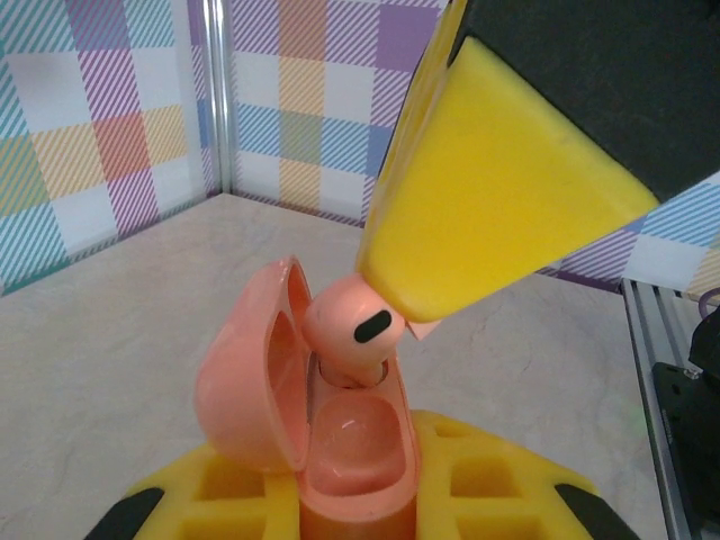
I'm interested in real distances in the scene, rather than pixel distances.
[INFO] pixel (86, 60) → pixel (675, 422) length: 80.4 centimeters.
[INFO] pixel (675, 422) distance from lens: 42.0 centimeters.
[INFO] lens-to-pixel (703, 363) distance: 36.4 centimeters.
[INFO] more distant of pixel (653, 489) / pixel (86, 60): Pixel (86, 60).
